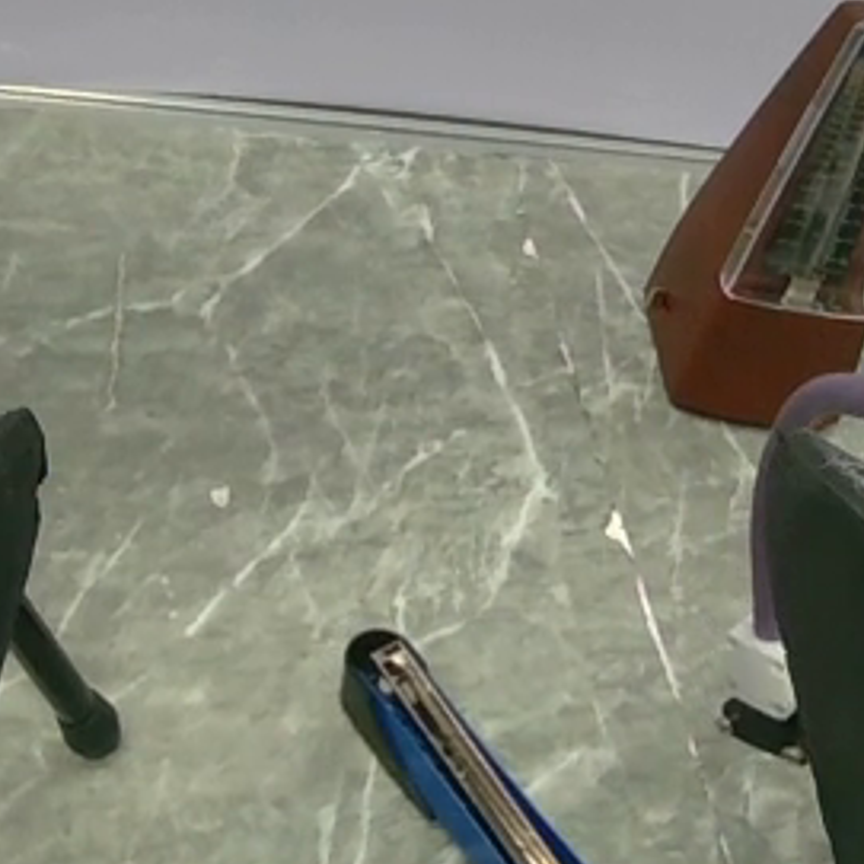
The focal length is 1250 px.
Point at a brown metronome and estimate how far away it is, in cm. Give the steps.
Location: (766, 269)
Opposite edges: (730, 418), (835, 7)
Span in pixels = √((835 − 730)² + (418 − 7)²) = 424 px
Actual span ≈ 20.4 cm
Depth = focal length × actual span / span in pixels = 1250 × 20.4 / 424 = 60.1 cm
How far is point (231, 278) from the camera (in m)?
0.630
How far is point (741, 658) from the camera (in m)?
0.323
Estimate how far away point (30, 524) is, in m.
0.148
